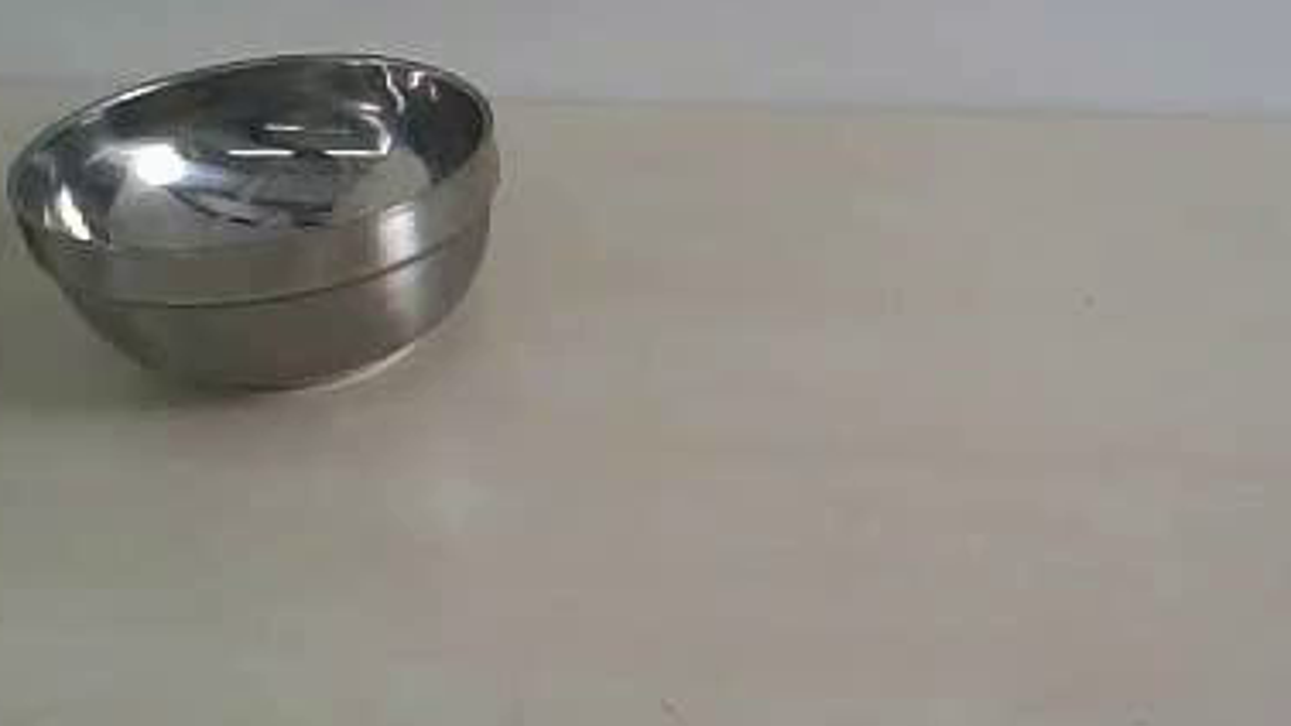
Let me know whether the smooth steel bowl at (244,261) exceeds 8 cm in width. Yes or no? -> yes
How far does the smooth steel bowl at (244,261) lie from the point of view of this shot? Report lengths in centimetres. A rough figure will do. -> 46 cm
